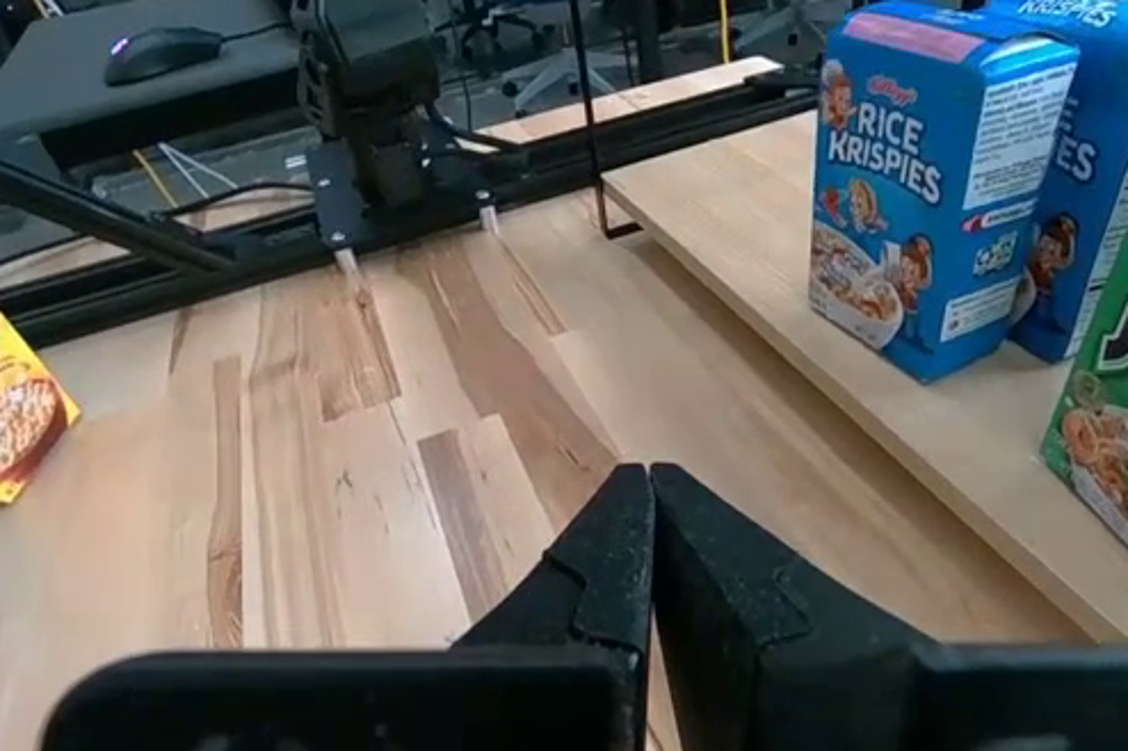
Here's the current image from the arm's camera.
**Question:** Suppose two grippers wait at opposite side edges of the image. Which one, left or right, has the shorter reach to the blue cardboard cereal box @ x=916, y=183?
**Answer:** Right.

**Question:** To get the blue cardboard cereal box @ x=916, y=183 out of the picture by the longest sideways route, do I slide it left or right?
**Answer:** Left.

